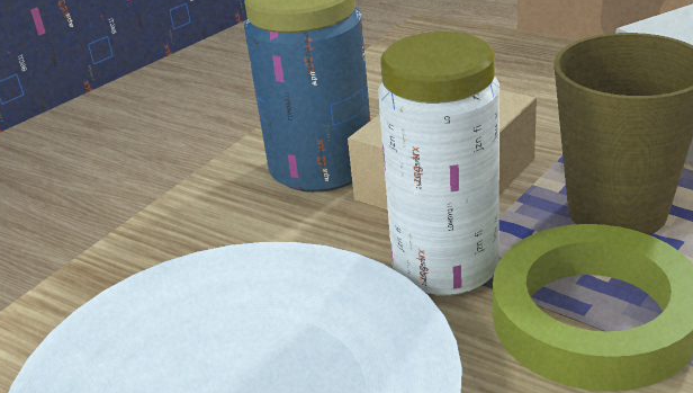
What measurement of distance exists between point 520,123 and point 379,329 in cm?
19.3

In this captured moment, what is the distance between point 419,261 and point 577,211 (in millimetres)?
120

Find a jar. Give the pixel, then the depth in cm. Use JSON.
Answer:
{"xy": [307, 77], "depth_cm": 55.8}

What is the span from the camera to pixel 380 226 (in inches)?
22.45

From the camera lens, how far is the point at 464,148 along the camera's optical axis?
1.460ft

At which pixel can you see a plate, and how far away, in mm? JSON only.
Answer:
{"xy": [237, 381], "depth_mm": 458}

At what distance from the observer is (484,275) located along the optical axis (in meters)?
0.50

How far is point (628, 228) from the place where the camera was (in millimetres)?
526

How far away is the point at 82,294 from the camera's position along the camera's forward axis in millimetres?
540

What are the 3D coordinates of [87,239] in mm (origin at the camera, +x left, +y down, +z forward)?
(636, 106, 2160)

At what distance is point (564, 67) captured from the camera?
525 millimetres

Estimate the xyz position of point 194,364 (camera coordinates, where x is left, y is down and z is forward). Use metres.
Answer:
(0.082, 0.091, 0.472)

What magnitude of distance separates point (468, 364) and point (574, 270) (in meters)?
0.10

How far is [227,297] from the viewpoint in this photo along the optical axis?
0.51 m

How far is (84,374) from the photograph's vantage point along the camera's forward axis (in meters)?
0.46

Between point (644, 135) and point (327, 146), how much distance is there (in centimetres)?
20.8
